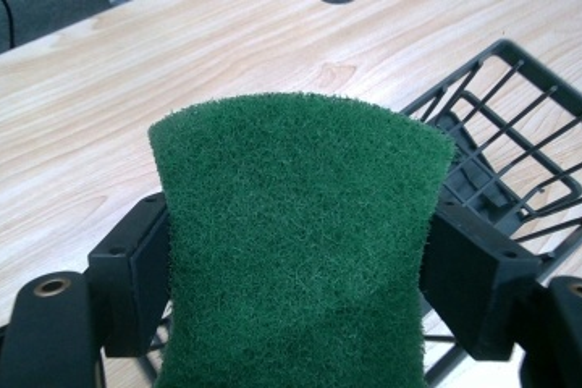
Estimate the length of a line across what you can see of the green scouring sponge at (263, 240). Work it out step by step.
True size ≈ 5.9 cm
Edges: (172, 240), (425, 240)
Apparent size = 425 - 172 = 253 px
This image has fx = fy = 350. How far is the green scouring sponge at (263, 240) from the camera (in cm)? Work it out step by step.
Distance from the camera = focal length * true size / apparent size = 350 * 5.9 / 253 = 8.2 cm
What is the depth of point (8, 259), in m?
0.242
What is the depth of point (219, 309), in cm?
7.8
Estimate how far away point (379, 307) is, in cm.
7.8
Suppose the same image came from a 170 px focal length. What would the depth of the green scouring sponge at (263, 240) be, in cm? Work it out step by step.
Distance from the camera = focal length * true size / apparent size = 170 * 5.9 / 253 = 4.0 cm
